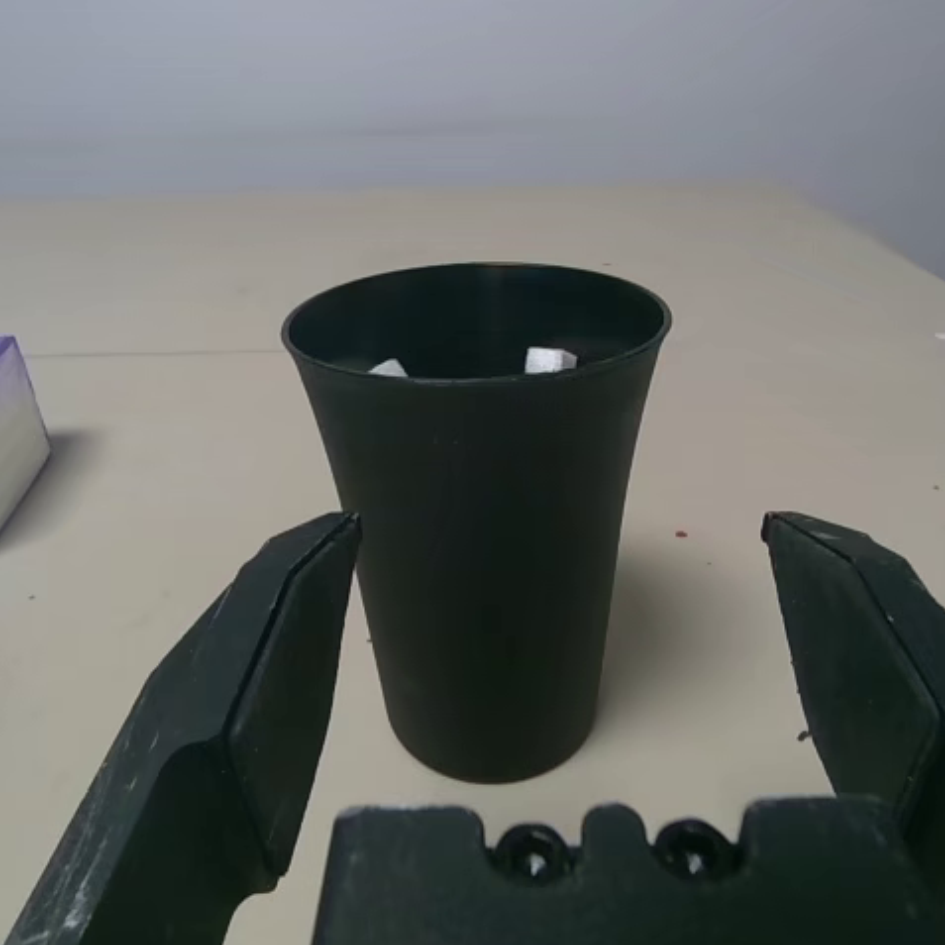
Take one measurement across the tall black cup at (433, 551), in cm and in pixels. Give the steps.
Actual span ≈ 13.3 cm
Edges: (398, 734), (488, 265)
Apparent span = √((488 − 398)² + (734 − 265)²) = 478 px
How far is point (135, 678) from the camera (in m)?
0.25
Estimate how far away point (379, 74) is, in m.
1.06
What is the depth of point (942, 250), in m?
1.18
